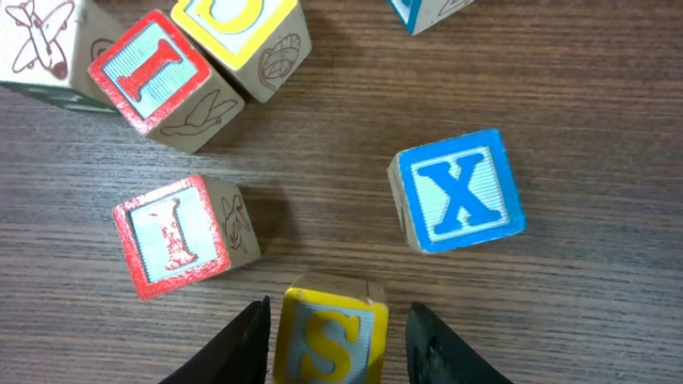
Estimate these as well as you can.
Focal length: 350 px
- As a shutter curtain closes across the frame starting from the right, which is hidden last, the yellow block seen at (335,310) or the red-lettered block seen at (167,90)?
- The red-lettered block.
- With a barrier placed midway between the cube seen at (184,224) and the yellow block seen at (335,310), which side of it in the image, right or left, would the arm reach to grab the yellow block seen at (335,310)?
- Right.
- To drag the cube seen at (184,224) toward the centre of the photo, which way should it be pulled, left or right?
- Right.
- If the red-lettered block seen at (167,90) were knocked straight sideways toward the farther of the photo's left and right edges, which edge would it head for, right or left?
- Right.
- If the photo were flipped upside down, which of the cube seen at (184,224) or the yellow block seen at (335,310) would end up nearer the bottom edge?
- The cube.
